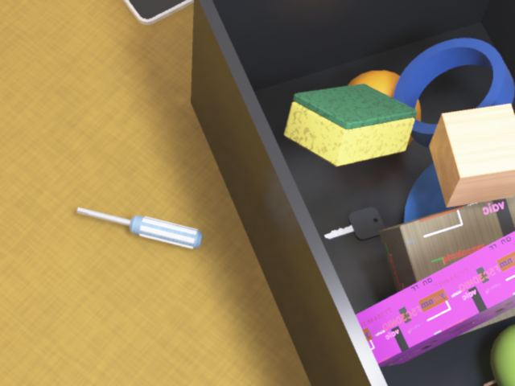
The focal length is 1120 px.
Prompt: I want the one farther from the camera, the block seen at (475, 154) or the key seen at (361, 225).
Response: The key

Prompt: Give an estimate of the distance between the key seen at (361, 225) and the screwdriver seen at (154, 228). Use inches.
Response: ~7.0 in

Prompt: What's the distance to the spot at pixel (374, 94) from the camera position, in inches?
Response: ~35.4 in

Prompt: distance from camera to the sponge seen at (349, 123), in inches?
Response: ~32.6 in

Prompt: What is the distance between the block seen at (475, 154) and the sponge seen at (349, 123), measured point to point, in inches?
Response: ~3.7 in

